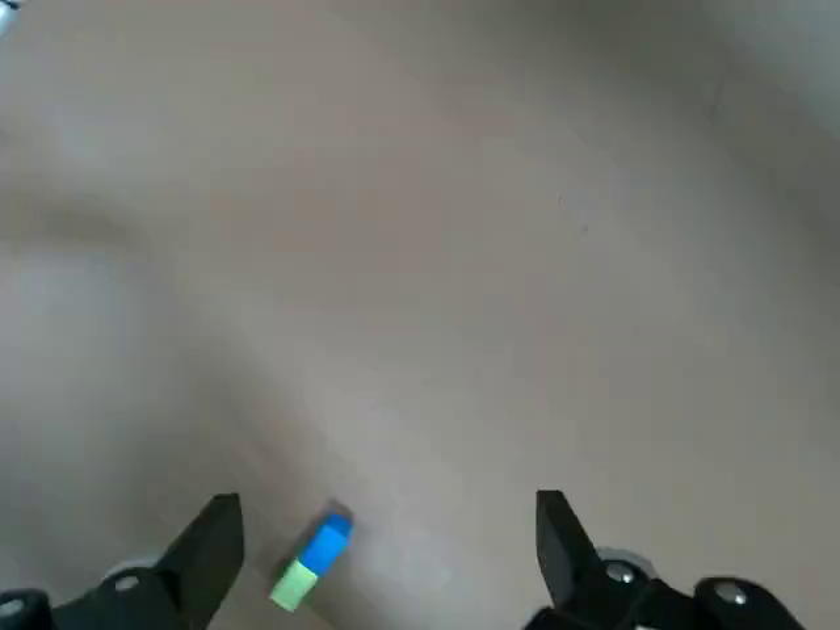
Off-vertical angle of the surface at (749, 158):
90 degrees
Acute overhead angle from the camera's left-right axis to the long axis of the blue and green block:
53 degrees
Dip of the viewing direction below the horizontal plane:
82 degrees
